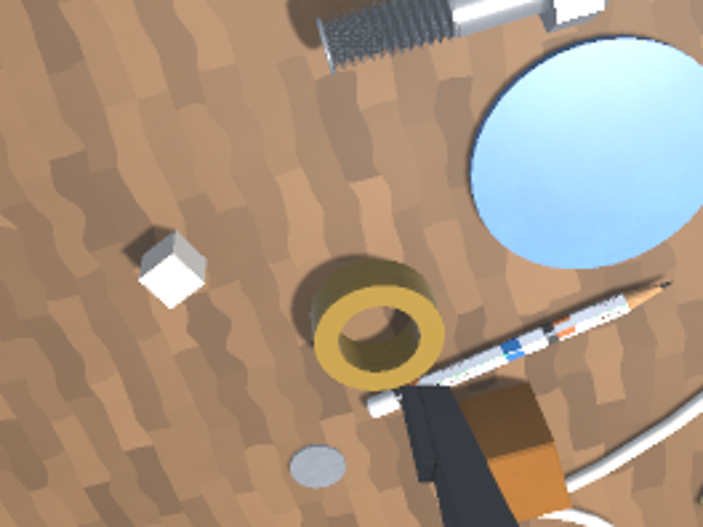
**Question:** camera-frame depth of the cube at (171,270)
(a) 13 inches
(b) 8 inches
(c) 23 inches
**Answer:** a

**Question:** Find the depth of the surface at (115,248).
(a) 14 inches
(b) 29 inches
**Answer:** a

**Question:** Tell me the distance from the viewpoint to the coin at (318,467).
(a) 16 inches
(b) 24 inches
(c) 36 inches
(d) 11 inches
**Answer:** a

